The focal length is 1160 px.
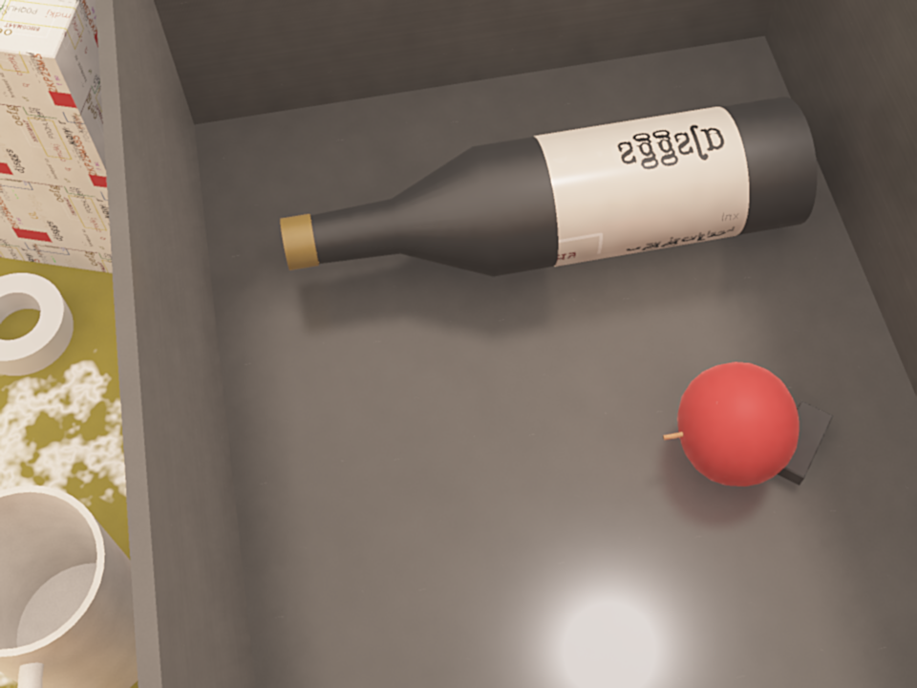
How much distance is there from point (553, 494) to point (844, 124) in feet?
0.924

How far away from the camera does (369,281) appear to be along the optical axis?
0.696m

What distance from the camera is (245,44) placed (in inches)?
27.51

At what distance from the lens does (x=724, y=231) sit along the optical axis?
67.0 cm

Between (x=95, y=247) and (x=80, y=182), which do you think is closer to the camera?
(x=80, y=182)

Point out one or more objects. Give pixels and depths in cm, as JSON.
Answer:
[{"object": "block", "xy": [807, 441], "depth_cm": 63.1}]

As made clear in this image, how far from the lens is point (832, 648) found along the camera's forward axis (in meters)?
0.591

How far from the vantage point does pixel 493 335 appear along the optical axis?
67.8cm

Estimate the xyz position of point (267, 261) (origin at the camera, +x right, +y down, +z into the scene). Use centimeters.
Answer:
(-11.5, -5.0, 70.3)

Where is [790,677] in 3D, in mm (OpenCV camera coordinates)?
(167, 168, 584)

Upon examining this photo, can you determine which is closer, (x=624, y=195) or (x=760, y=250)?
(x=624, y=195)

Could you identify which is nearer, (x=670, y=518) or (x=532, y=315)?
(x=670, y=518)

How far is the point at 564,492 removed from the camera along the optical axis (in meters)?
0.632

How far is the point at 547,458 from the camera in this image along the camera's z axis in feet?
2.104

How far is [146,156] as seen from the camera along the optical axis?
0.531m

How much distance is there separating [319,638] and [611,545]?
0.161 m

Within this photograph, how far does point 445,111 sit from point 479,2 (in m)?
0.078

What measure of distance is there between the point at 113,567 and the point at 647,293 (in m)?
0.342
